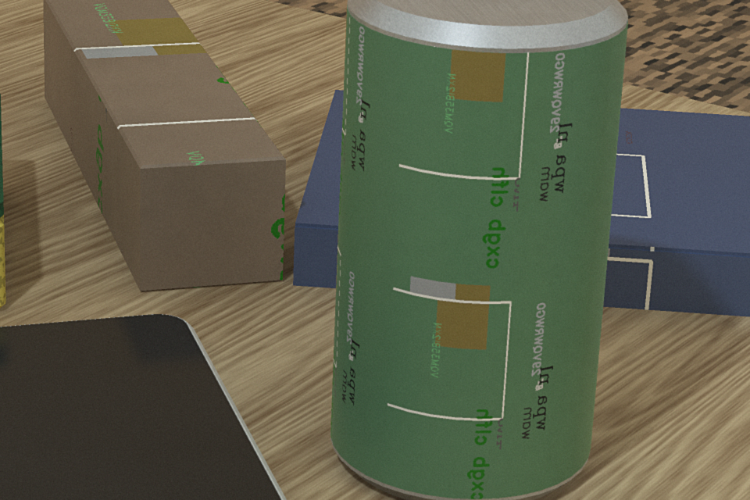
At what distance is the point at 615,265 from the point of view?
655 millimetres

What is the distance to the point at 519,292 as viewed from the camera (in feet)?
1.700

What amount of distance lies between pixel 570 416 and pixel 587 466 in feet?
0.096

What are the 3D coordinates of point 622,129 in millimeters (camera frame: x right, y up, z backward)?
(83, 41, -750)

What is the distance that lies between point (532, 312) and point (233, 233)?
158 mm

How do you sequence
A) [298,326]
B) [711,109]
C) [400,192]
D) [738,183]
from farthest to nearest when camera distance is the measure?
1. [711,109]
2. [738,183]
3. [298,326]
4. [400,192]

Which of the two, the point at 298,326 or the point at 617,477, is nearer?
the point at 617,477

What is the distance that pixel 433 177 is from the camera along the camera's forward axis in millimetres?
508

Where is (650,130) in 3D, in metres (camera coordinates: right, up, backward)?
(0.092, 0.040, -0.750)

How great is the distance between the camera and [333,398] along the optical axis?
1.828ft

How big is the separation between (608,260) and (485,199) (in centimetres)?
15.4

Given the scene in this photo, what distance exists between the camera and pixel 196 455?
0.545 meters

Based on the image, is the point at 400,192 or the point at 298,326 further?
the point at 298,326

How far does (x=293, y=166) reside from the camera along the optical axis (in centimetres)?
76.1

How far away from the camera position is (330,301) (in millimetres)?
656

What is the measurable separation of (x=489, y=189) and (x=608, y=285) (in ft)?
0.521

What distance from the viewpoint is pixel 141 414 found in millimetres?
564
